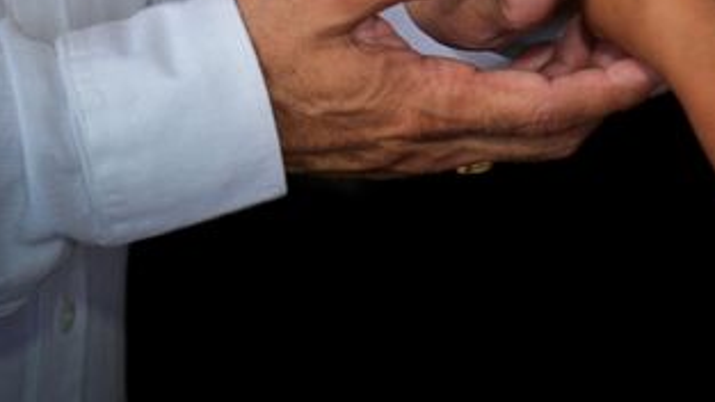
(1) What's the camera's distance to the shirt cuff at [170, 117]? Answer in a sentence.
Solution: The estimated depth of the shirt cuff at [170, 117] from the camera is 4.4 feet.
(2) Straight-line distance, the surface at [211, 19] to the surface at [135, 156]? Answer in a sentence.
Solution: The direct distance between the surface at [211, 19] and the surface at [135, 156] works out to 0.2 feet.
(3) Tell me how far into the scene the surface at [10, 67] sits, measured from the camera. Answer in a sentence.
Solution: Along the camera's viewing axis, the surface at [10, 67] is 4.3 feet out.
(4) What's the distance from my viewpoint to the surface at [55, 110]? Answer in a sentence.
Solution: The surface at [55, 110] lies at roughly 4.3 feet from the camera.
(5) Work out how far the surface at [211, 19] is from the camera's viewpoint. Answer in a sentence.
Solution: The surface at [211, 19] is at a depth of 4.4 feet.
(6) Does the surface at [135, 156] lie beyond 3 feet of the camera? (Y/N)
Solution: Y.
